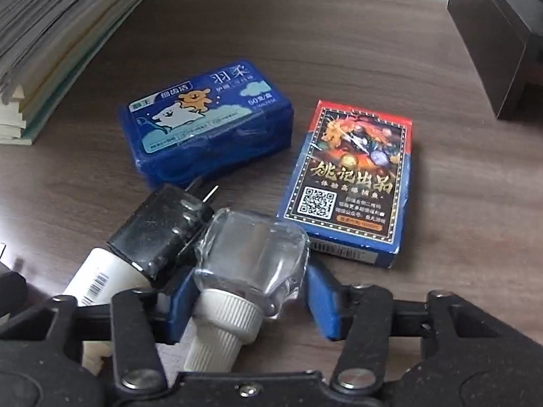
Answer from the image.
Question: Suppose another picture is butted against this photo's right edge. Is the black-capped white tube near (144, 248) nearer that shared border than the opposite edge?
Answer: No

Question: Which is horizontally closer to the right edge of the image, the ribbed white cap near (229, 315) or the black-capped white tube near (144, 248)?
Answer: The ribbed white cap

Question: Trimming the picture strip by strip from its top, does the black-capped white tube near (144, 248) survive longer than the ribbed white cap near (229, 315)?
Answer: No

